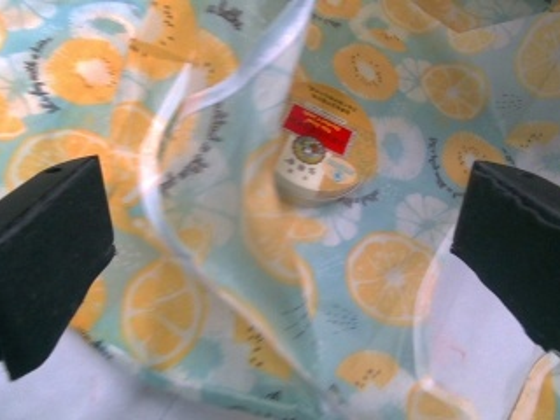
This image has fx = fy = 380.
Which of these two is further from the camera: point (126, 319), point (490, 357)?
Point (490, 357).
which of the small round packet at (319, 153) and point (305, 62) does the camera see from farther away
My answer is point (305, 62).
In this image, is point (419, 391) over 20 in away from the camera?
no
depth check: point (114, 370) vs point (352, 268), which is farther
I think point (352, 268).
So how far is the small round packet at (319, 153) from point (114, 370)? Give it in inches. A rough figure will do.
The distance is about 6 in.
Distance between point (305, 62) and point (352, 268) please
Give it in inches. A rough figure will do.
Approximately 6 in.
